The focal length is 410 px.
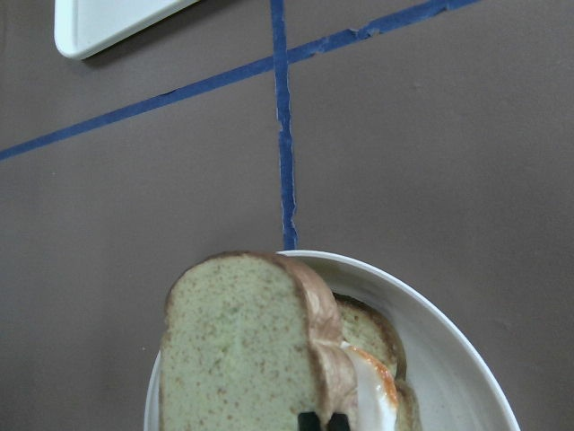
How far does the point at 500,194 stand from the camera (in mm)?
198

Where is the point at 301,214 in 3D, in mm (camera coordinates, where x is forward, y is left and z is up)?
(246, -8, 0)

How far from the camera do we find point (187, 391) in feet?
0.560

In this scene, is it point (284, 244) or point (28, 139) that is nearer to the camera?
point (284, 244)

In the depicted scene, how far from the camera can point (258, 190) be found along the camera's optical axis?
26.2cm

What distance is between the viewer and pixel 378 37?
9.29 inches

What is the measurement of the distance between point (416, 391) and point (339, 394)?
2.61 inches

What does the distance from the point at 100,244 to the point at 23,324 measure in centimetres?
11.7

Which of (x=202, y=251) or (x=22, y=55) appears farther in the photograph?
(x=22, y=55)

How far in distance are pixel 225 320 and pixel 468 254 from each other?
0.394 feet

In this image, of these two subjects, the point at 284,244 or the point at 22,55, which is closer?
the point at 284,244

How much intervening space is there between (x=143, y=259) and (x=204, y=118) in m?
0.111

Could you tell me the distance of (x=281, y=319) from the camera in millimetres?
154

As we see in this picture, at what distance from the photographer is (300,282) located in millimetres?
153

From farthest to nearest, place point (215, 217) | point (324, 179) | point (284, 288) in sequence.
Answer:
point (215, 217)
point (324, 179)
point (284, 288)

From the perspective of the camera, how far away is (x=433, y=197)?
0.212 meters

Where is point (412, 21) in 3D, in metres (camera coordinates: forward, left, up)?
(0.228, -0.068, 0.106)

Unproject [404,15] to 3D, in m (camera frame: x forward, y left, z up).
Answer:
(0.230, -0.065, 0.110)

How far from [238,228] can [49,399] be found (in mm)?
224

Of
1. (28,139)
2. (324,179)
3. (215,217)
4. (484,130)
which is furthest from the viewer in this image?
(28,139)

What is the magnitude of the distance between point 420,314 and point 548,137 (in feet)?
0.331

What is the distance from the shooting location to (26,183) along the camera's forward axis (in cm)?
38.4

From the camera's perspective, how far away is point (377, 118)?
231 millimetres
